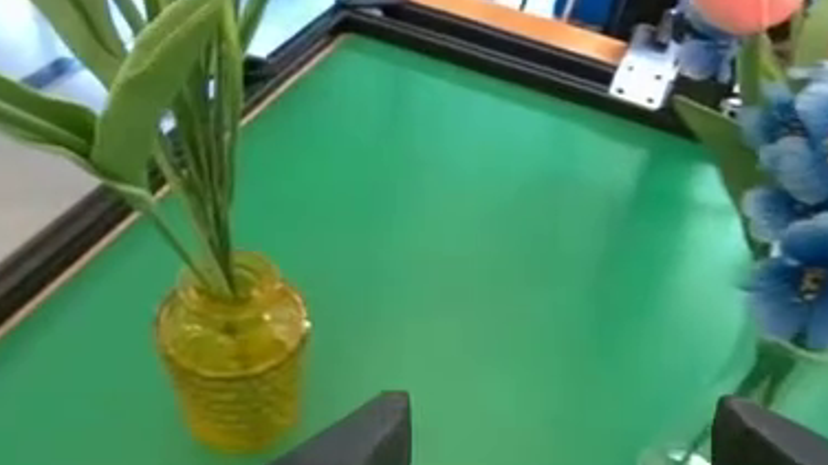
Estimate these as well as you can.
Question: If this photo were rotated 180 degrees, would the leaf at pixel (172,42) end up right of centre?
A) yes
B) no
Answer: A)

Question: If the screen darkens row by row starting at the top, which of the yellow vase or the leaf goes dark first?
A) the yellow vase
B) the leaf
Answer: B)

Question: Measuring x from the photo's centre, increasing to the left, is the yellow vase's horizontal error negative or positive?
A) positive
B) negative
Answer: A)

